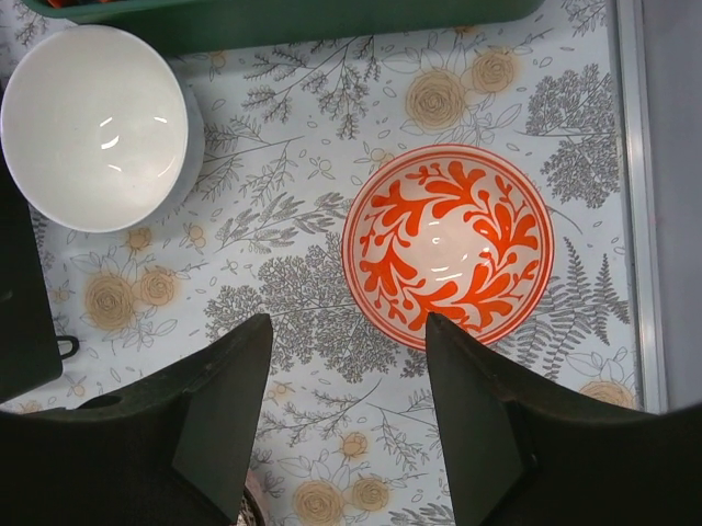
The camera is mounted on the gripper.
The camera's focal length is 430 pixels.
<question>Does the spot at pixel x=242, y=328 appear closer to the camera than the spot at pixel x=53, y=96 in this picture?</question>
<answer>yes</answer>
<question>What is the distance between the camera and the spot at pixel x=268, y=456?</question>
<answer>The spot at pixel x=268, y=456 appears at a camera distance of 0.324 meters.</answer>
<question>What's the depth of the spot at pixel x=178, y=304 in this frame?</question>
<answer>The range from the camera to the spot at pixel x=178, y=304 is 0.319 meters.</answer>
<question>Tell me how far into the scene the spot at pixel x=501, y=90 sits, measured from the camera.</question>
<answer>In this image, the depth of the spot at pixel x=501, y=90 is roughly 0.278 meters.</answer>
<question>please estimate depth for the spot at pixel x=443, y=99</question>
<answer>The picture puts the spot at pixel x=443, y=99 at a depth of 0.282 meters.</answer>
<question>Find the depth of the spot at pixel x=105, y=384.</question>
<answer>Looking through the camera, the spot at pixel x=105, y=384 is about 0.333 meters away.</answer>
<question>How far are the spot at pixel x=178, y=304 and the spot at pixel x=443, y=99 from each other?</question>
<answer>The segment joining the spot at pixel x=178, y=304 and the spot at pixel x=443, y=99 has a length of 0.237 meters.</answer>
